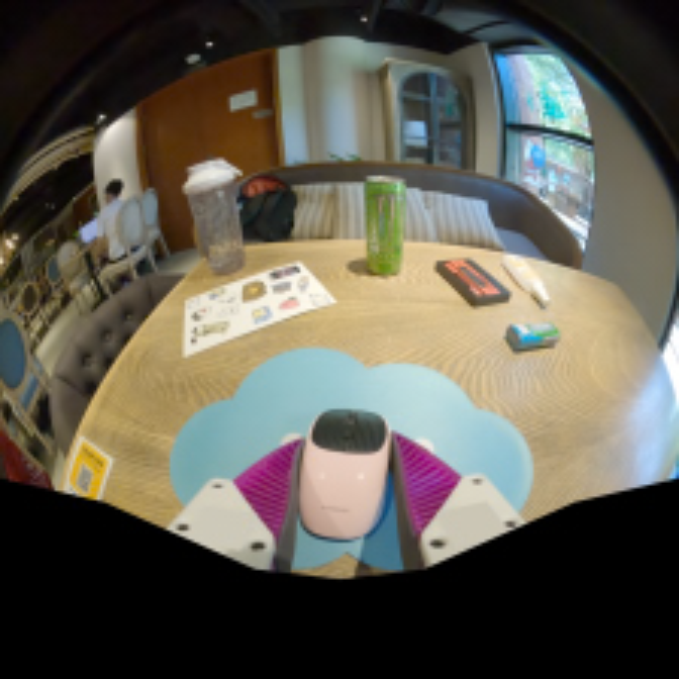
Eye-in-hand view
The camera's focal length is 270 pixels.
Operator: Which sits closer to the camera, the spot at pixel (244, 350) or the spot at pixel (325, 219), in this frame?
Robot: the spot at pixel (244, 350)
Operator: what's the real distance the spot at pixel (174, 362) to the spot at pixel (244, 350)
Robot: about 99 mm
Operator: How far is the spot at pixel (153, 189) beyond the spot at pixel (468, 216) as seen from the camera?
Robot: about 1151 mm
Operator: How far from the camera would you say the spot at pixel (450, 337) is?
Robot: about 290 mm
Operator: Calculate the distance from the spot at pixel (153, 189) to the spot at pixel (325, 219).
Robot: about 2720 mm
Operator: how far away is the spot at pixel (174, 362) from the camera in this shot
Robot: about 288 mm
